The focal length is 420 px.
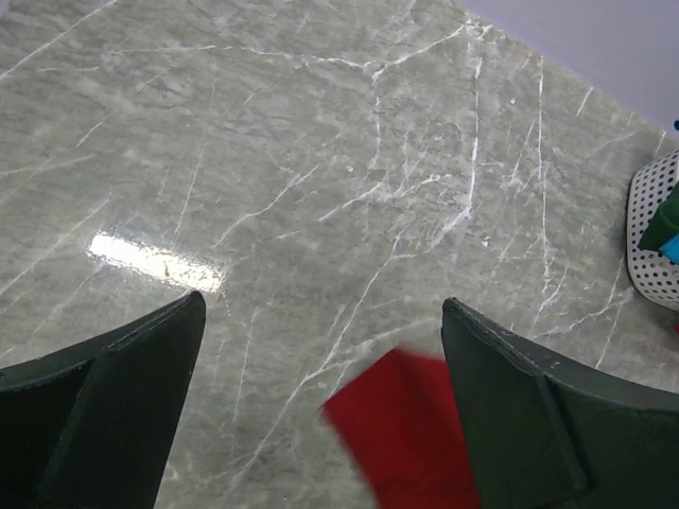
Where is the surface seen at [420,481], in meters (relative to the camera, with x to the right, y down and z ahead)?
(0.077, 0.210, 0.385)

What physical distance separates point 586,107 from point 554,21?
126mm

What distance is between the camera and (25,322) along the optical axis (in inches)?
12.29

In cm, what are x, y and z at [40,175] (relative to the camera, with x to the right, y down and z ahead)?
(-24.0, -6.6, 33.1)

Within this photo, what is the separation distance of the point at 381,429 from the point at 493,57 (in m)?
0.463

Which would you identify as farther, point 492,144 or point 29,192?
point 492,144

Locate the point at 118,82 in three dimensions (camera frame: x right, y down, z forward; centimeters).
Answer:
(-19.4, -15.5, 36.3)

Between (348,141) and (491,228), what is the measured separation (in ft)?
0.633

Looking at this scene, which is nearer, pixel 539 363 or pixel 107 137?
pixel 539 363

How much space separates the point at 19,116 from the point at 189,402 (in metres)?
0.271

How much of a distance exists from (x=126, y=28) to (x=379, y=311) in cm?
35.3

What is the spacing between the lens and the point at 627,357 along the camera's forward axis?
51.7 cm

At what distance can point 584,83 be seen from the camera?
57.3 cm

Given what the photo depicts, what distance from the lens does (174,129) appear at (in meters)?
0.373

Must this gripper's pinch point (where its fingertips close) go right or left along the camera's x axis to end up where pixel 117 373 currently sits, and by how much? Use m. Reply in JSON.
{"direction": "left", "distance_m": 0.044}

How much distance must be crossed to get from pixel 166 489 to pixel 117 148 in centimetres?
28.4

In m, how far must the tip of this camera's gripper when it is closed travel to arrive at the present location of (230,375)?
0.239

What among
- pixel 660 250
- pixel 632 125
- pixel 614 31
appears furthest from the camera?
pixel 632 125

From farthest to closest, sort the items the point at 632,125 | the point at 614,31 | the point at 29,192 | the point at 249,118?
the point at 632,125
the point at 614,31
the point at 249,118
the point at 29,192

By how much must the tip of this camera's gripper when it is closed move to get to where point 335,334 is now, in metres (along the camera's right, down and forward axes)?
(0.004, 0.056, 0.244)

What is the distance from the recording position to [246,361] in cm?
36.2

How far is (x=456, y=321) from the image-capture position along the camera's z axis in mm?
132

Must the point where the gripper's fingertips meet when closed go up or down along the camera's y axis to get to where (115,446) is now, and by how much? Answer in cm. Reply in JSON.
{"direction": "down", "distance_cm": 2.5}

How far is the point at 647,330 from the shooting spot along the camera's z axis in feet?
1.763

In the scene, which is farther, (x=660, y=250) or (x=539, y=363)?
(x=660, y=250)

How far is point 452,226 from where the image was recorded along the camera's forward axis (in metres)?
0.459

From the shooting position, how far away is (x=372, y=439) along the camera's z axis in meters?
0.386
